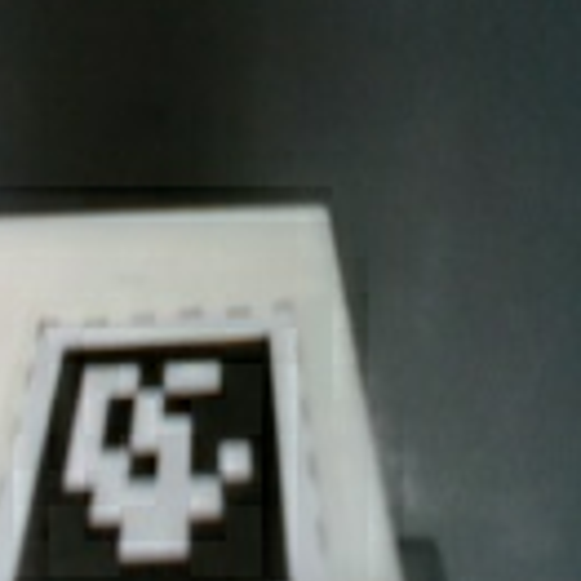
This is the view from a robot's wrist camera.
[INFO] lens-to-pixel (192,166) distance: 13.6 cm.
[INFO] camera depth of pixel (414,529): 16.0 cm.
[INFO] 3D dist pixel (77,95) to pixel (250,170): 3.5 cm.
